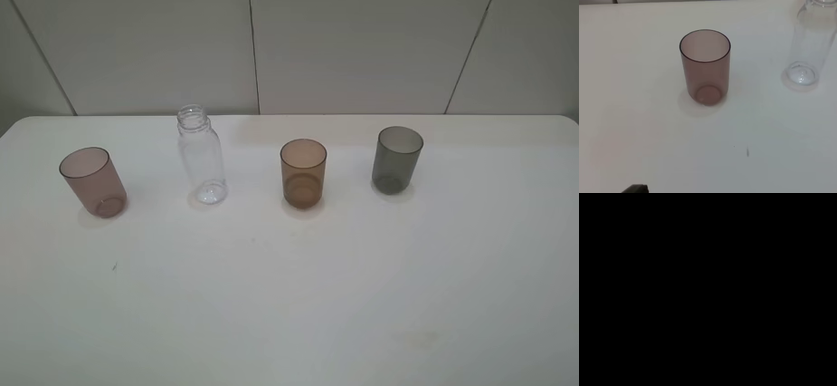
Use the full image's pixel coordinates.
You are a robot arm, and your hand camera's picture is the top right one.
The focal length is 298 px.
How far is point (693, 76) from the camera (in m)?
0.424
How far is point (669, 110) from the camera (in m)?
0.461
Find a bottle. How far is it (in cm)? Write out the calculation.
Position in the image: (811, 43)
Edge pixels: (793, 38), (831, 45)
Size in the image = sqrt((831 - 793)^2 + (45 - 38)^2) = 39 px
Real size: about 6.0 cm
Distance = focal length * real size / size in the image = 298 * 6.0 / 39 = 45.8 cm
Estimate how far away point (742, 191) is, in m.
0.384
